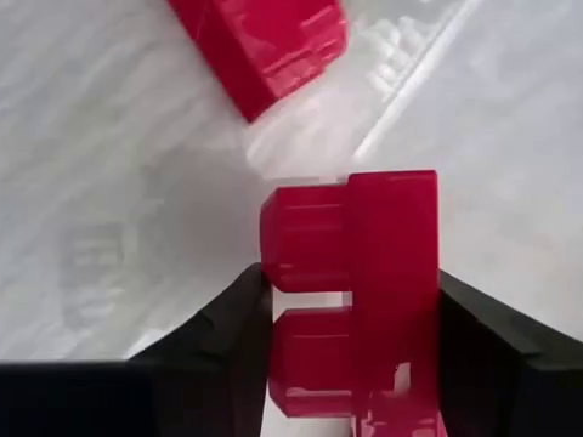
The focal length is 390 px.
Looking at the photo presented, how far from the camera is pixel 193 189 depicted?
0.461 feet

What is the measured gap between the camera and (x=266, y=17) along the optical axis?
4.37 inches

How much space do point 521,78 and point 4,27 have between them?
0.203m

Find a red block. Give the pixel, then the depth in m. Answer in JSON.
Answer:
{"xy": [355, 285], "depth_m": 0.084}

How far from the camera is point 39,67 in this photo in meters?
0.126

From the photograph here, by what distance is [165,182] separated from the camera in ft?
0.453

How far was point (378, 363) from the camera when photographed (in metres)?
0.084

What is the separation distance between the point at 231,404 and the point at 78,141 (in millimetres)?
106

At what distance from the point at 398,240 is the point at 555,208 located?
148 mm

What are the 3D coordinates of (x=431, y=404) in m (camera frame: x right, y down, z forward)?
(0.030, 0.040, 0.083)

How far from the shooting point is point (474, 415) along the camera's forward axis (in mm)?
69

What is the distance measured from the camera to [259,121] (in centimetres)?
14.5

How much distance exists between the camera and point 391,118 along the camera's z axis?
0.525ft

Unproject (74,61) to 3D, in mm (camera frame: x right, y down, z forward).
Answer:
(-71, -51, 128)

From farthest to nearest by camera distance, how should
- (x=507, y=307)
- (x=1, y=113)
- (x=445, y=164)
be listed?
(x=445, y=164)
(x=1, y=113)
(x=507, y=307)

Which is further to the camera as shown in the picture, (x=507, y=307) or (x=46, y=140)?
(x=46, y=140)

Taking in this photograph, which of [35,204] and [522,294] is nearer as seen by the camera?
[35,204]

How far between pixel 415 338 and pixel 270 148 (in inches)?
3.51
